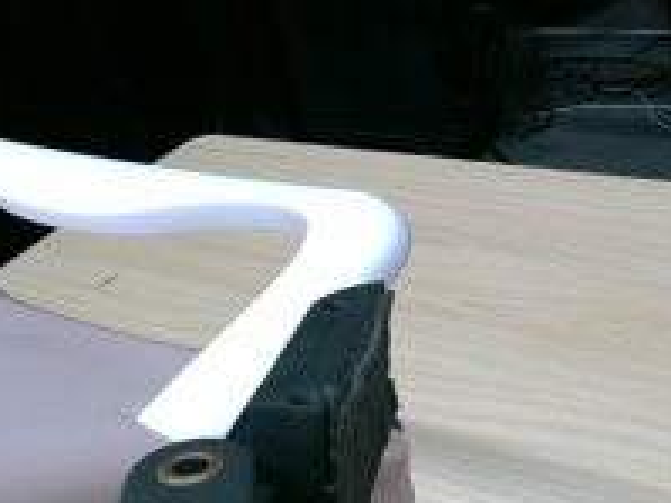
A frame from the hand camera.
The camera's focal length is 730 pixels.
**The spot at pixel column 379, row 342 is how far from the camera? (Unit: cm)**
Depth: 8.7 cm.

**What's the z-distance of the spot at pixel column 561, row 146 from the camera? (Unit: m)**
Maybe 1.811 m.

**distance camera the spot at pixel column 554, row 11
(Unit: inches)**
About 85.1 in.

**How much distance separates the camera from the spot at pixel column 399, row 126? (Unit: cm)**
It's about 183.7 cm away.

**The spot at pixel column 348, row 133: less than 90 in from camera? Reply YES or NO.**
YES

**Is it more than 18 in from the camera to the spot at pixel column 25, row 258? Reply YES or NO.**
YES

